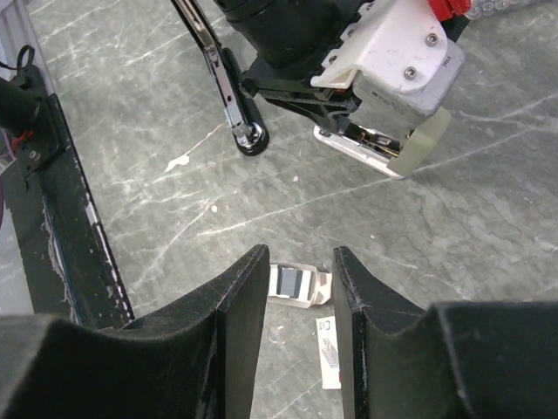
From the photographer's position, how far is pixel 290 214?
0.371 m

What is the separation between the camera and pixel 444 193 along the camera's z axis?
0.314m

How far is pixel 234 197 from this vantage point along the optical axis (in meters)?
0.404

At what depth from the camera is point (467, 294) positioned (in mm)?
285

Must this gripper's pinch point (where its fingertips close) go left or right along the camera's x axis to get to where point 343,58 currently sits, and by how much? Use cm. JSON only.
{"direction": "right", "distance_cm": 2.5}

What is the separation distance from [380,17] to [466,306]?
0.180 m

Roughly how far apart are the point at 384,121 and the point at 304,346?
221 millimetres

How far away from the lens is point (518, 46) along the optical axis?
322mm

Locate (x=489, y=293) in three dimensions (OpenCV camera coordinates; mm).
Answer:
(163, 65, 279)

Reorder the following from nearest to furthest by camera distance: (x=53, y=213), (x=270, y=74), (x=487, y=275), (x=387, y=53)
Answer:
(x=387, y=53)
(x=270, y=74)
(x=487, y=275)
(x=53, y=213)

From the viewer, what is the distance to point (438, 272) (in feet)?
0.980

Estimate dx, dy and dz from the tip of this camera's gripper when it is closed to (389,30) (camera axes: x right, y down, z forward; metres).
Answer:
(0.042, -0.100, 0.020)

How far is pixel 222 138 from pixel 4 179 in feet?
1.171

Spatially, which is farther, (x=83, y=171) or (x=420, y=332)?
(x=83, y=171)

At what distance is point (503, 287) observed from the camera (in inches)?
10.85

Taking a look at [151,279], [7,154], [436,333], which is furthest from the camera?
[7,154]

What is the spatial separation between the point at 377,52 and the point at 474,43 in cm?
23.8

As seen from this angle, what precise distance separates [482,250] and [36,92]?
64.1 cm

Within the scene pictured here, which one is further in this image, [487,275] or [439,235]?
[439,235]

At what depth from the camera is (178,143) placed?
0.460 m

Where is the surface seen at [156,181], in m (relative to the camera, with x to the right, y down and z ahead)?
(-0.142, -0.033, 0.457)

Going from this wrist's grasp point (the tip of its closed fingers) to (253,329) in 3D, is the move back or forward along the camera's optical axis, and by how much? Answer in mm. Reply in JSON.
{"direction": "back", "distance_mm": 33}

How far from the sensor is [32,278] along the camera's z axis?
19.16 inches

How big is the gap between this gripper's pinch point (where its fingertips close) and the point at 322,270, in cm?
19.8

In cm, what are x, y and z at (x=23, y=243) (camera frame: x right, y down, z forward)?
(-32.5, 4.3, 51.3)

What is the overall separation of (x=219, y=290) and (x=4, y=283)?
0.528 m
